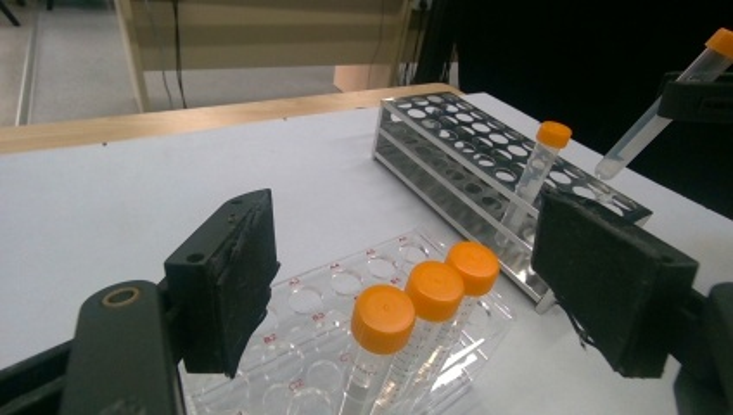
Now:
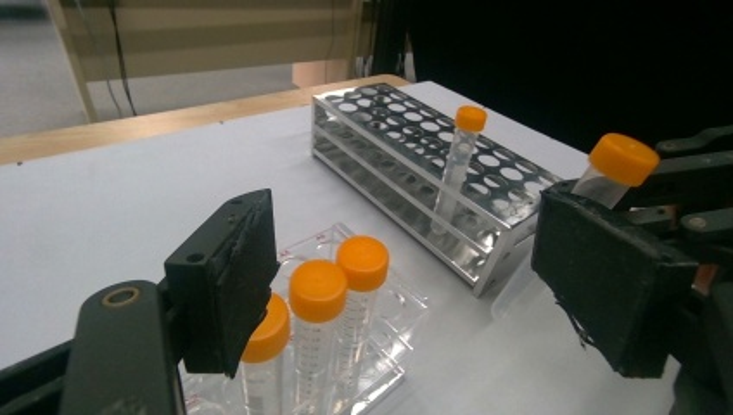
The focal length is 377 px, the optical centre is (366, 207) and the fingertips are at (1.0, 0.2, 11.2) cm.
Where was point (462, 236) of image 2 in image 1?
[529, 250]
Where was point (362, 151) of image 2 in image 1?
[426, 157]
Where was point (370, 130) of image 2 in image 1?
[440, 137]
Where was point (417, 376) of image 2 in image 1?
[484, 386]
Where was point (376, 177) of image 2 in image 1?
[440, 184]
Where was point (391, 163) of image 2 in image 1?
[456, 171]
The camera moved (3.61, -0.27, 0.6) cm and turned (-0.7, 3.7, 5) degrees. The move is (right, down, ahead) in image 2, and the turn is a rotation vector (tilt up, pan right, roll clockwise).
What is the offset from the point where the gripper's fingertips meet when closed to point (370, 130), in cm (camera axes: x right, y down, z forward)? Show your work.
Same point in image 1: (440, 137)
Lens distortion: small
Corrected for the turn = (440, 137) rotated by (0.7, -3.7, -5) degrees = (409, 128)
Shift in x = 409 - 370 = 39 px
Pixels from centre = 409 - 366 = 43 px
Depth = (focal length * move right - pixels from centre * move ahead) / shift = (377 * 3.61 - 43 * 0.6) / 39 = (1360.97 - 25.8) / 39 = 1335.17 / 39 = 34.2 cm
Right of the camera = (x - centre x) * depth / focal length = (370 - 366) * 34.2 / 377 = 0.4 cm
Down from the camera = (y - centre y) * depth / focal length = (130 - 207) * 34.2 / 377 = -7.0 cm
From the fingertips = (right, down, depth) - fingertips = (0.4, -7.0, 34.2) - (1.0, 0.2, 11.2) = (-0.6, -7.2, 23.0) cm
If I closed now, would that point be between the fingertips? no
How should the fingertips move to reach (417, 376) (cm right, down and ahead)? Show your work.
Same point in image 1: (484, 386)
Lens distortion: small
Corrected for the turn = (484, 386) rotated by (0.7, -3.7, -5) degrees = (472, 367)
Shift in x = 472 - 417 = 55 px
Pixels from centre = 472 - 366 = 106 px
Depth = (focal length * move right - pixels from centre * move ahead) / shift = (377 * 3.61 - 106 * 0.6) / 55 = (1360.97 - 63.6) / 55 = 1297.37 / 55 = 23.6 cm
Right of the camera = (x - centre x) * depth / focal length = (417 - 366) * 23.6 / 377 = 3.2 cm
Down from the camera = (y - centre y) * depth / focal length = (376 - 207) * 23.6 / 377 = 10.6 cm
From the fingertips = (right, down, depth) - fingertips = (3.2, 10.6, 23.6) - (1.0, 0.2, 11.2) = (2.2, 10.4, 12.4) cm
If I closed now, would that point be between the fingertips? no
